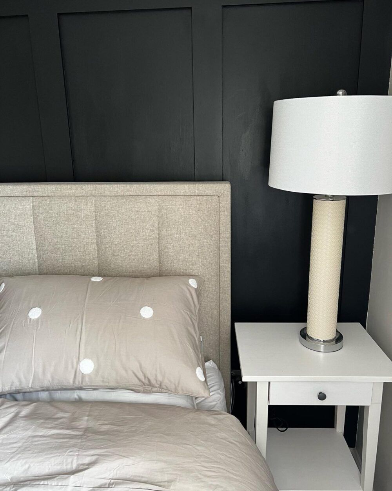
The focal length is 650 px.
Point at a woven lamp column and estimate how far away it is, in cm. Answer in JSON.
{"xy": [325, 267], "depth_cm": 185.4}
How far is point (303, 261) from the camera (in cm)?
213.0
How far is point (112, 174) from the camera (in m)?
2.107
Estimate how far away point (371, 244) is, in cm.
209.4
